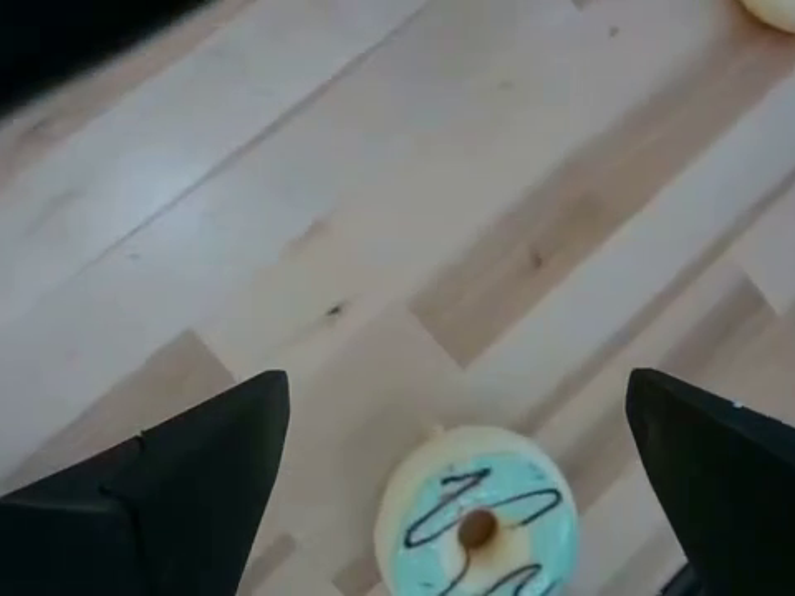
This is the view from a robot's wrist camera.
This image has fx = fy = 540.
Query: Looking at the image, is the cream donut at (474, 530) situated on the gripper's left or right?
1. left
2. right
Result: 2.
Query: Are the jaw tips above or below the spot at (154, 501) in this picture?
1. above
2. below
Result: 1.
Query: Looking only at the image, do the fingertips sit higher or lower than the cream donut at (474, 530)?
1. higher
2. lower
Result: 1.
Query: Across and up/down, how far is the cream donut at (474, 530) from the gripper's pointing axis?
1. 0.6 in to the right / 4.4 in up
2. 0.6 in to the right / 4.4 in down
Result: 2.
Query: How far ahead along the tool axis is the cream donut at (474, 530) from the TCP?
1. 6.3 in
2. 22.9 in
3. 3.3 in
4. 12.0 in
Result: 3.
